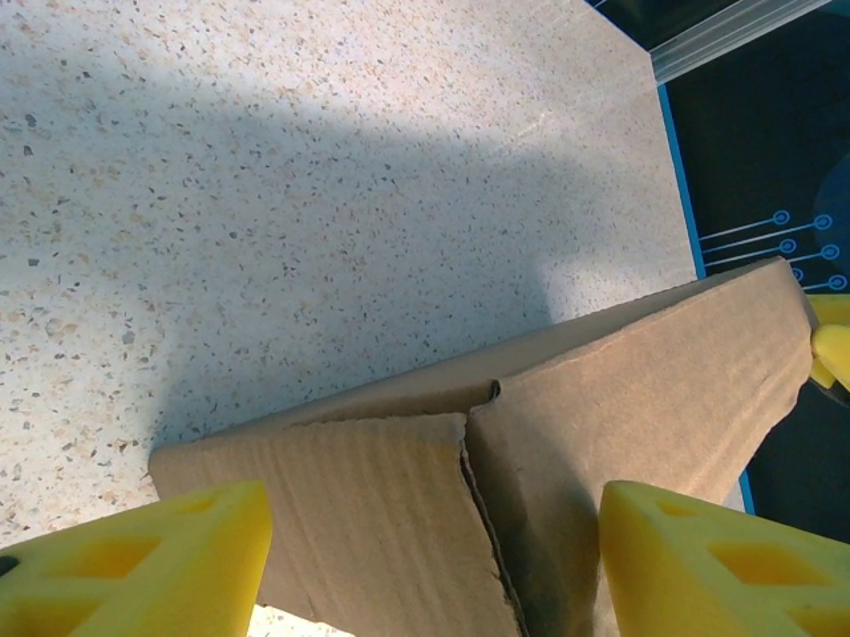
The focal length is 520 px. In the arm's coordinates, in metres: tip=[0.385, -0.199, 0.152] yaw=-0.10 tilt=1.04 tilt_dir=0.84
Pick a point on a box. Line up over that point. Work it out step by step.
Box: pixel (434, 491)
Where the gripper would land: (432, 507)
Error right in the image ≈ -0.008 m
Error up in the image ≈ 0.003 m
Image right, in the arm's axes = (cos(yaw), sin(yaw)) = (cos(-0.10), sin(-0.10)) = (0.995, -0.100)
Image up, in the arm's axes = (-sin(yaw), cos(yaw)) = (0.100, 0.995)
Move = error right · image right + error up · image up = -0.008 · (0.995, -0.100) + 0.003 · (0.100, 0.995) = (-0.008, 0.004) m
Goal = tip + move = (0.385, -0.199) + (-0.008, 0.004) = (0.377, -0.195) m
Distance to move = √((-0.008)² + 0.004²) = 0.009 m
Lined up already (within 0.02 m)? 0.009 < 0.02, so yes
